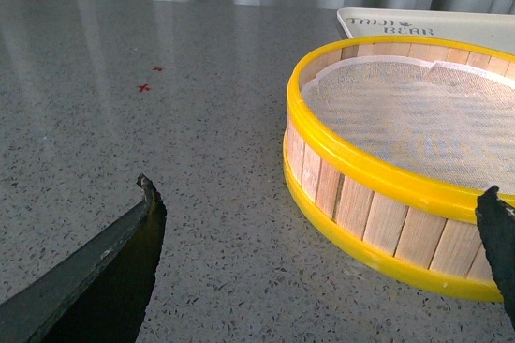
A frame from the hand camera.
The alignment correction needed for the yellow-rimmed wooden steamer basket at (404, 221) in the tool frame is 2.0 inches right and 2.5 inches down.
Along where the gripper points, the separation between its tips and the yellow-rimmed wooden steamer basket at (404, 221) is 2.4 inches.
